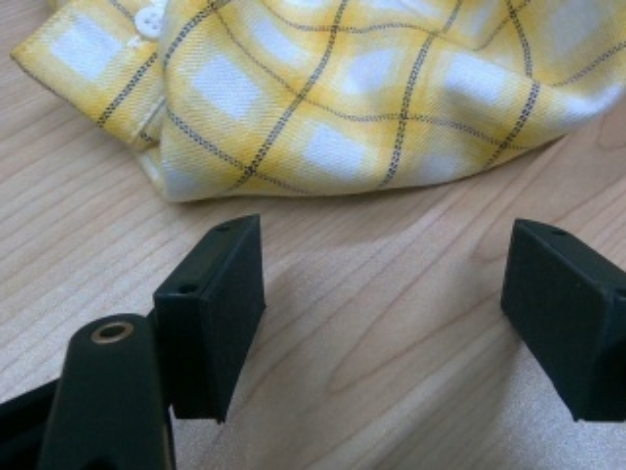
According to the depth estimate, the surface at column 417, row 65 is 10.5 cm from the camera.
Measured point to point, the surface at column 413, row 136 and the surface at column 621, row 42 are 5.6 cm apart.
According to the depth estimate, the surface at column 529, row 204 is 11.6 cm from the camera.
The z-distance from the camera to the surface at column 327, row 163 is 10.5 cm.
